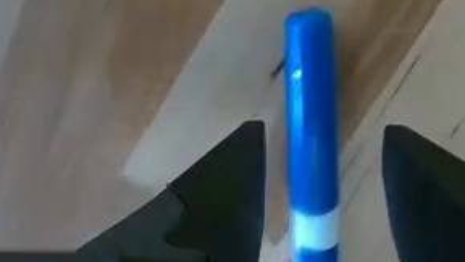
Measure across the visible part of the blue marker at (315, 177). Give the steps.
Actual size ≈ 1.1 cm
Edges: (289, 178), (337, 177)
Size in pixels = √((337 - 289)² + (178 - 177)²) = 48 px
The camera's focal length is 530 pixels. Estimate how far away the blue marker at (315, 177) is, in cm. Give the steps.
Distance = focal length · actual size / size in pixels = 530 · 1.1 / 48 = 12.1 cm
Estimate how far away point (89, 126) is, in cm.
11.7
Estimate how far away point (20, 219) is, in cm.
12.1
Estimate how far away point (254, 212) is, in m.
0.085
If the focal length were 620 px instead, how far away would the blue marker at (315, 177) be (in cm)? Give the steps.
Distance = focal length · actual size / size in pixels = 620 · 1.1 / 48 = 14.2 cm
